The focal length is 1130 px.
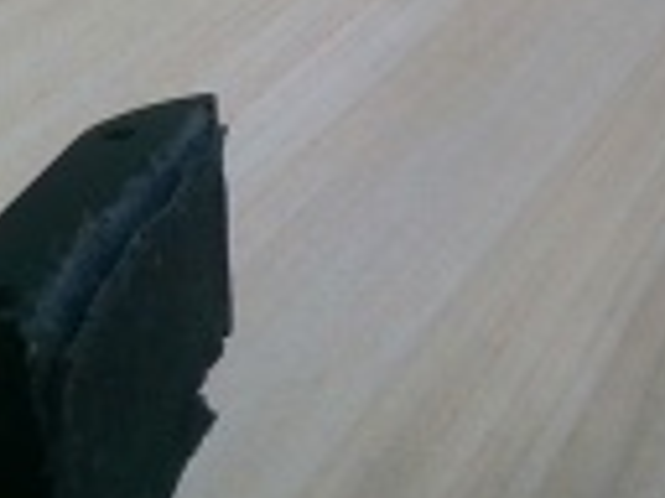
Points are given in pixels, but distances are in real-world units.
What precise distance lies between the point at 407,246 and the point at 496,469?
33mm

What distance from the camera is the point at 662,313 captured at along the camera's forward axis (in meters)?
0.15

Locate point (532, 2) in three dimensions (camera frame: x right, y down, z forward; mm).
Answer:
(33, -41, 182)

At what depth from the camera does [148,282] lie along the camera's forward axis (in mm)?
85

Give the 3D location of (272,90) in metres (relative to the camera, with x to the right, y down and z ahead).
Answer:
(-0.009, -0.024, 0.169)

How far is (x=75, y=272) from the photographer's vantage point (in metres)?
0.08

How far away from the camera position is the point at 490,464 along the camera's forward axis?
5.51 inches

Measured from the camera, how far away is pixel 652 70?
176 mm

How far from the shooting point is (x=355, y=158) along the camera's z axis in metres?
0.16

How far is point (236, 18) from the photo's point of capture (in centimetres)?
17.5

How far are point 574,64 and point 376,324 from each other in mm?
57

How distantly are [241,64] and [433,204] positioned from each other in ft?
0.12

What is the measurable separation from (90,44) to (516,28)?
2.58 inches

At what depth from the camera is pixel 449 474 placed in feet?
0.46

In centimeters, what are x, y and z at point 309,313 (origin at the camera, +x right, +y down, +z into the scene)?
(-0.3, 0.8, 14.9)

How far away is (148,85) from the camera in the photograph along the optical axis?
16.7 cm

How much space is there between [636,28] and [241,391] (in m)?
0.09

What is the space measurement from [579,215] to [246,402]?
54 mm
